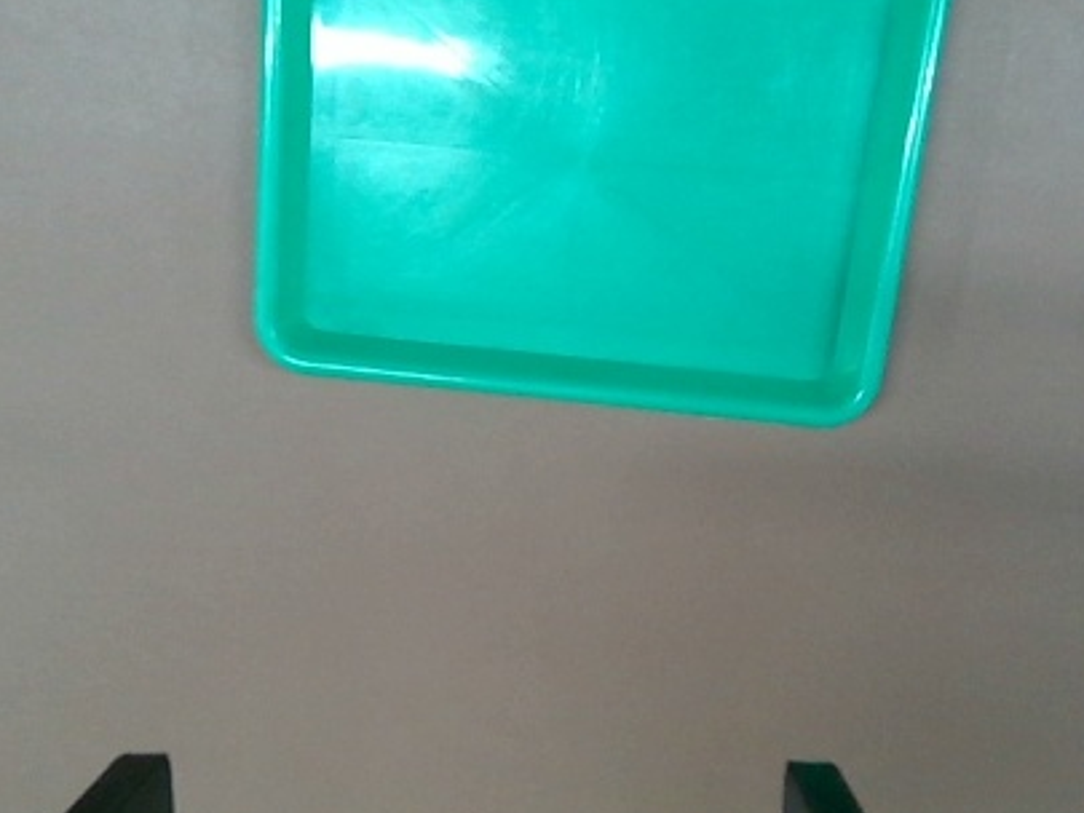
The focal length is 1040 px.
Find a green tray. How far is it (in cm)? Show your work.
Pixel: (592, 140)
Opposite edges: (263, 118), (916, 178)
Size in pixels = √((916 − 263)² + (178 − 118)²) = 656 px
Real size ≈ 33.7 cm
Distance = focal length × real size / size in pixels = 1040 × 33.7 / 656 = 53.4 cm
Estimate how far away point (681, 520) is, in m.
0.60
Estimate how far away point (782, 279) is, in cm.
56.5
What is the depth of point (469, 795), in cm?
65.7
